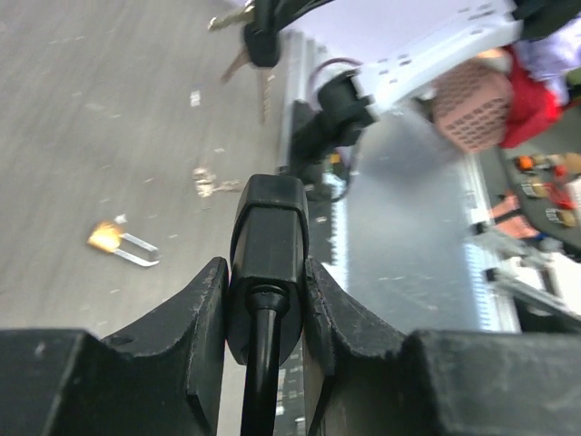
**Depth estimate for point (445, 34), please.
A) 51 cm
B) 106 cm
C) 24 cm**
A

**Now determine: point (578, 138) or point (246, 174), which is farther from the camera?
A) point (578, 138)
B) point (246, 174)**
A

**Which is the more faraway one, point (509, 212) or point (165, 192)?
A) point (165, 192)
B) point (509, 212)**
B

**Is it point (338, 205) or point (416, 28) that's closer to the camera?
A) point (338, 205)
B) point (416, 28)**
A

